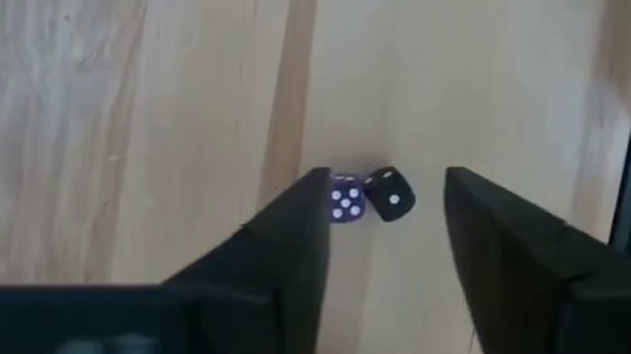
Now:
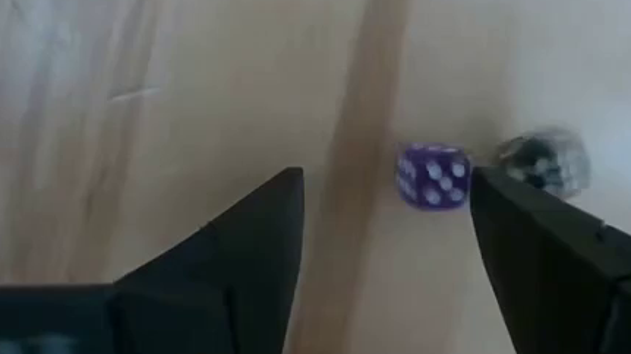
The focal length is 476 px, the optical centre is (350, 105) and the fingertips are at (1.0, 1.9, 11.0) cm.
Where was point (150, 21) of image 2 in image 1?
[128, 106]
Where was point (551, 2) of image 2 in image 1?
[418, 69]
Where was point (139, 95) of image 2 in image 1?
[124, 156]
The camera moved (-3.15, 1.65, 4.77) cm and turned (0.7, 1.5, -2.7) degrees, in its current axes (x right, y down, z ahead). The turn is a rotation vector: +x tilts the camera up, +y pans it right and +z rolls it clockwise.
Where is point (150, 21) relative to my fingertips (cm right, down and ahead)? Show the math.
Same point in image 1: (128, 106)
Lens distortion: small
With the camera's turn undone = (128, 106) rotated by (-0.7, -1.5, 2.7) degrees = (113, 101)
Parallax in y = 101 - 21 = 80 px
Pixels from centre = 101 - 105 = -4 px
Depth = (focal length * move down - pixels from centre * move ahead) / parallax = (476 * 1.65 - (-4) * 4.77) / 80 = (785.4 - (-19.08)) / 80 = 804.48 / 80 = 10.1 cm
Right of the camera = (x - centre x) * depth / focal length = (150 - 350) * 10.1 / 476 = -4.2 cm
Down from the camera = (y - centre y) * depth / focal length = (21 - 105) * 10.1 / 476 = -1.8 cm
Offset = (right, down, depth) - fingertips = (-4.2, -1.8, 10.1) - (1.0, 1.9, 11.0) = (-5.2, -3.7, -0.9) cm
Would closing now pinch that exact spot? no
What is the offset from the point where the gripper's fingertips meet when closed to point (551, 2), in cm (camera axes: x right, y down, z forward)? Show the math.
Same point in image 1: (418, 69)
Lens distortion: small
With the camera's turn undone = (418, 69) rotated by (-0.7, -1.5, 2.7) degrees = (407, 78)
Parallax in x = 407 - 551 = -144 px
Pixels from centre = 407 - 350 = 57 px
Depth = (focal length * move right - pixels from centre * move ahead) / parallax = (476 * (-3.15) - 57 * 4.77) / (-144) = (-1499.4 - 271.89) / (-144) = -1771.29 / (-144) = 12.3 cm
Right of the camera = (x - centre x) * depth / focal length = (551 - 350) * 12.3 / 476 = 5.2 cm
Down from the camera = (y - centre y) * depth / focal length = (2 - 105) * 12.3 / 476 = -2.7 cm
Offset = (right, down, depth) - fingertips = (5.2, -2.7, 12.3) - (1.0, 1.9, 11.0) = (4.2, -4.6, 1.3) cm
Would closing now pinch that exact spot? no
